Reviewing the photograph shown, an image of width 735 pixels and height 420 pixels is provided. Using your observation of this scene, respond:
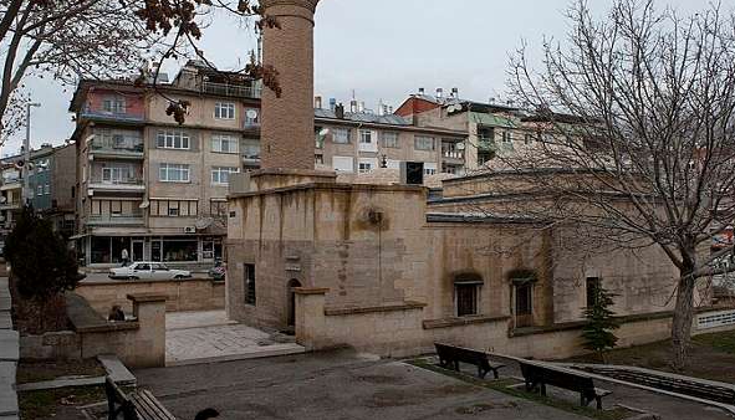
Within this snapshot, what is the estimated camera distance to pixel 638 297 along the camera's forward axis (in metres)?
21.7

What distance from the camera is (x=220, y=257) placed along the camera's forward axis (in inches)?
1786

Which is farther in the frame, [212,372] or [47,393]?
[212,372]

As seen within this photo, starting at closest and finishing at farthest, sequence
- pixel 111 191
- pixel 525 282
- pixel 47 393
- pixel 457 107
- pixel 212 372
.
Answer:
1. pixel 47 393
2. pixel 212 372
3. pixel 525 282
4. pixel 111 191
5. pixel 457 107

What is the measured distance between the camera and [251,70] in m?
7.17

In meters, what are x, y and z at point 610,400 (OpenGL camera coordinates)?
(4.18, -3.30, -10.96)

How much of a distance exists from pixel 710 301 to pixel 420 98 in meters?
37.1

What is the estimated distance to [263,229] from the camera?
17848 millimetres

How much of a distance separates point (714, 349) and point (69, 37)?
1875cm

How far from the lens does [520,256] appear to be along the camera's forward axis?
18.9 m

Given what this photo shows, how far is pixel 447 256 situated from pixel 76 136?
125ft

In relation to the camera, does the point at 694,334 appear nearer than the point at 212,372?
No

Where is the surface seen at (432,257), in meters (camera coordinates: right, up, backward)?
(1.70, -1.26, -16.67)

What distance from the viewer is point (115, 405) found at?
26.1 ft

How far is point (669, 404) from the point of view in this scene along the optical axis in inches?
437

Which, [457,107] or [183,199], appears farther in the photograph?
[457,107]

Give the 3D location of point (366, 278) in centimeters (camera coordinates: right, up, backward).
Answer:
(-3, -170, -1547)

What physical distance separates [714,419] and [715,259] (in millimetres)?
4969

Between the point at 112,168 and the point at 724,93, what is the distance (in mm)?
37579

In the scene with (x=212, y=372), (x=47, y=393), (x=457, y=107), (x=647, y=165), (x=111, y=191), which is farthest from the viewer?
(x=457, y=107)

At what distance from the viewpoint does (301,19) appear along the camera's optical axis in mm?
18463

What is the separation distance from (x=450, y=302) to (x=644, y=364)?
5.19 m

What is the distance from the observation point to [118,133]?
4166cm
